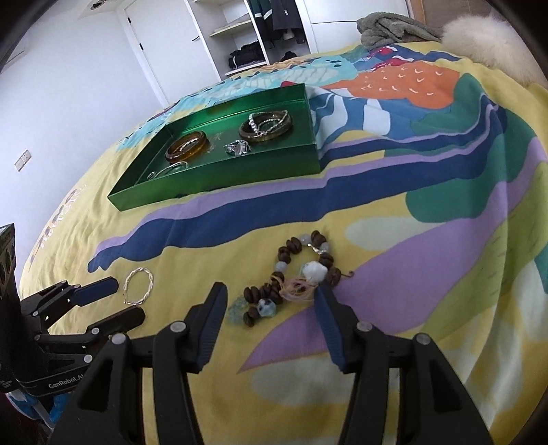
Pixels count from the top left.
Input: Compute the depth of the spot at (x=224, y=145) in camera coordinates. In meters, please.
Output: approx. 0.254 m
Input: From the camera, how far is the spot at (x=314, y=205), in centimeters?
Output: approx. 15.7 cm
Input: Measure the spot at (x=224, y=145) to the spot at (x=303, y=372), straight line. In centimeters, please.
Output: approx. 25.8 cm
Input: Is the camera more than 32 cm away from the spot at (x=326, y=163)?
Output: nope
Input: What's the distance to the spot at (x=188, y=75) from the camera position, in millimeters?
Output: approx. 1682 mm
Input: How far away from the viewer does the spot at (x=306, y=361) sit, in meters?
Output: approx. 0.093 m
